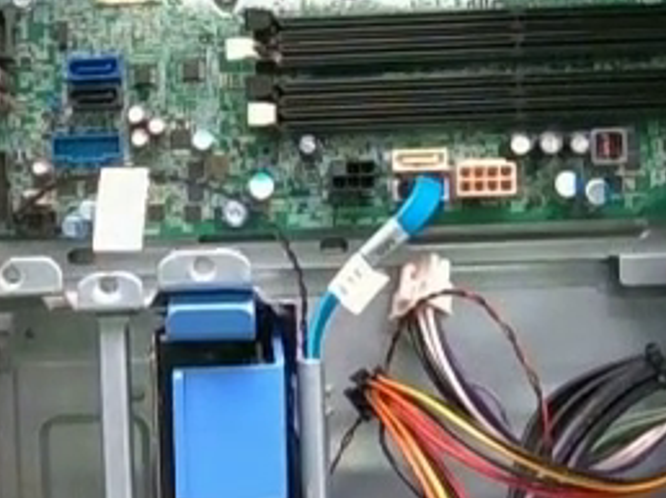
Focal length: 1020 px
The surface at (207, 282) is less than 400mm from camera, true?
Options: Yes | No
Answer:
Yes
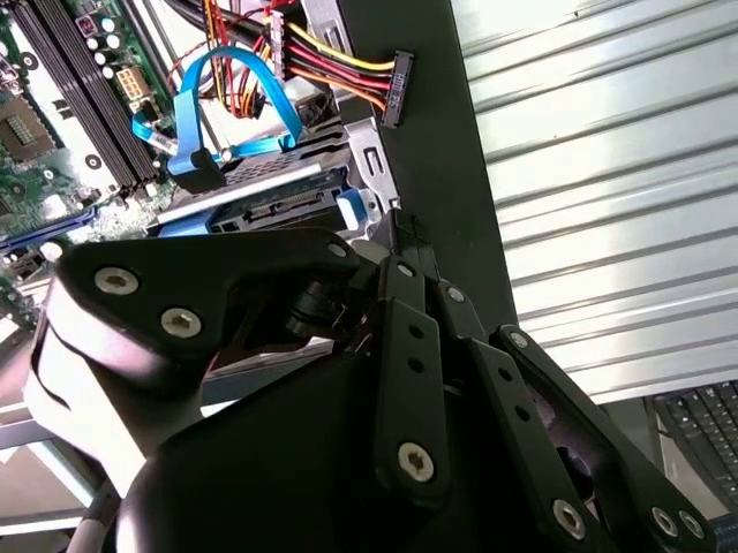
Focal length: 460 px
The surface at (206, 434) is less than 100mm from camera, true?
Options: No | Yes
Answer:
Yes
